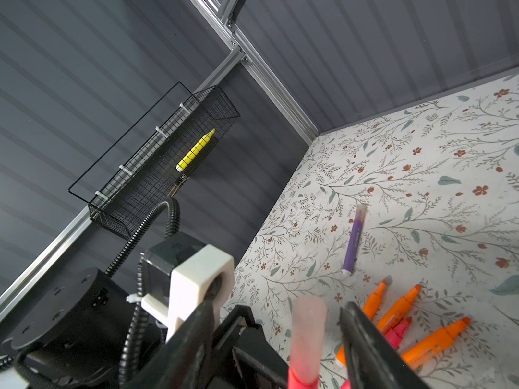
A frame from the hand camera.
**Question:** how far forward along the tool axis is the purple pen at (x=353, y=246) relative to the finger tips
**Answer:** Approx. 23.6 cm.

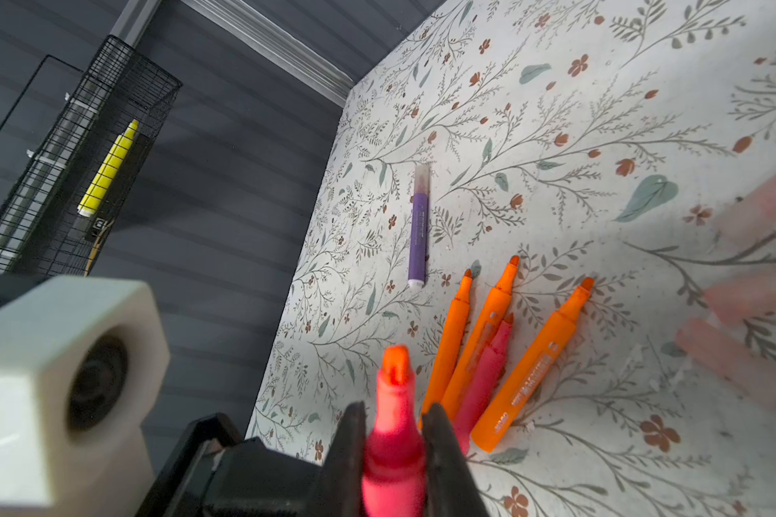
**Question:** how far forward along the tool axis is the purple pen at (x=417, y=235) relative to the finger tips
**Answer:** Approx. 24.2 cm.

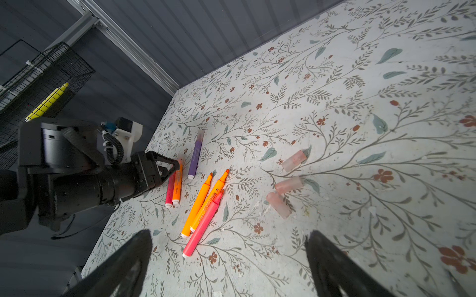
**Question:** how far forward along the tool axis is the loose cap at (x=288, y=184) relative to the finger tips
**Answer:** Approx. 12.3 cm.

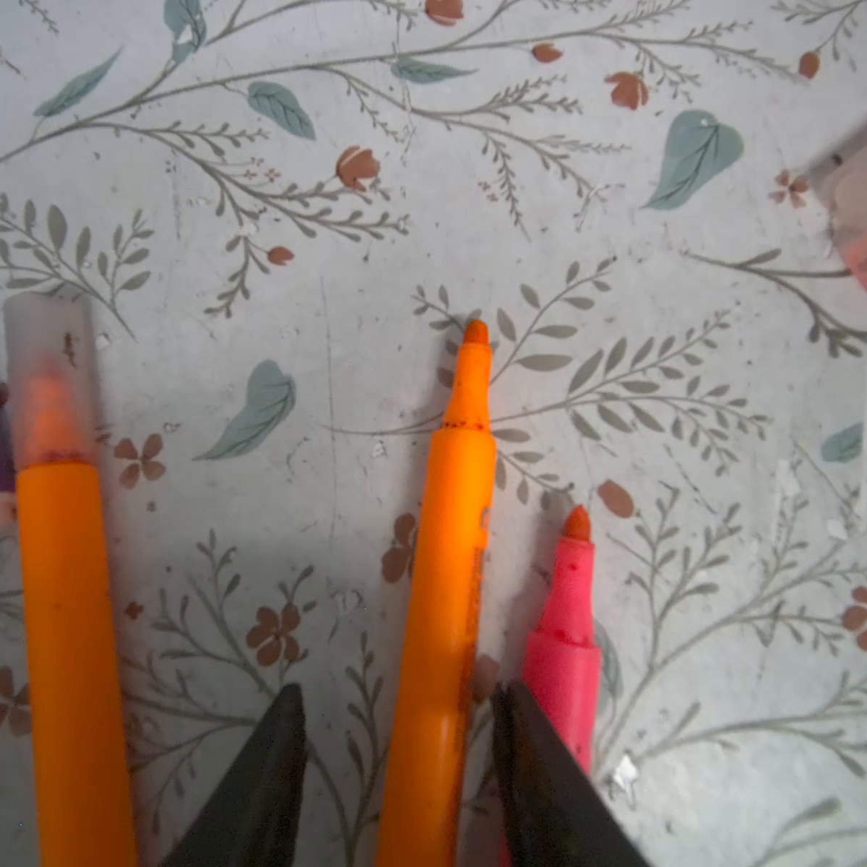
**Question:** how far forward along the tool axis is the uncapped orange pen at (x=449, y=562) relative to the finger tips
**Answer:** Approx. 1.4 cm.

